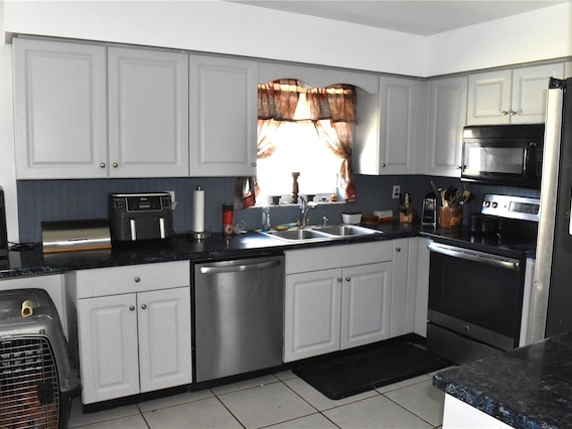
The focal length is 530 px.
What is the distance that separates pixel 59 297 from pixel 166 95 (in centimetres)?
137

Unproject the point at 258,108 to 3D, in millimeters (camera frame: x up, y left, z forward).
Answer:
(745, 194, 3713)

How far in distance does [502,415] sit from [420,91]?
3.22 metres

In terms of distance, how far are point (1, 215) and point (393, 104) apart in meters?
2.75

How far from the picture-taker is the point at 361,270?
3653 millimetres

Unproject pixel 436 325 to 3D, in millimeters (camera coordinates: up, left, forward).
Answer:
(-790, -1069, 3774)

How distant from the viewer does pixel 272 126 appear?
12.5ft

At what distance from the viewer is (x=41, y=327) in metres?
2.50

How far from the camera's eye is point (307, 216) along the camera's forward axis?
160 inches

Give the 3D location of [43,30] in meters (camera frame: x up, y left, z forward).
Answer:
(0.96, 1.26, 2.74)

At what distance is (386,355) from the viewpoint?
3749 mm

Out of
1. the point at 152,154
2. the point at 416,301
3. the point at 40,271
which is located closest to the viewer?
the point at 40,271

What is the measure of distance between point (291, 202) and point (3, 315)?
2.13 metres

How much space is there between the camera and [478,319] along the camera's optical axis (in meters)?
3.44

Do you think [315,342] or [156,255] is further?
[315,342]

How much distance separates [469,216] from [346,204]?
0.94m

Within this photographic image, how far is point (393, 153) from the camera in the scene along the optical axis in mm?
4080

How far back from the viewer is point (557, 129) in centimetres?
242

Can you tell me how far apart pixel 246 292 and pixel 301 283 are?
16.0 inches

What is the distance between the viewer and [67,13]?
2.79 meters

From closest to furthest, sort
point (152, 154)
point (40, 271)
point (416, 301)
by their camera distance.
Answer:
point (40, 271) < point (152, 154) < point (416, 301)

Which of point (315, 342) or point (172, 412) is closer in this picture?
point (172, 412)

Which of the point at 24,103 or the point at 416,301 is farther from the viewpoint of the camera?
the point at 416,301
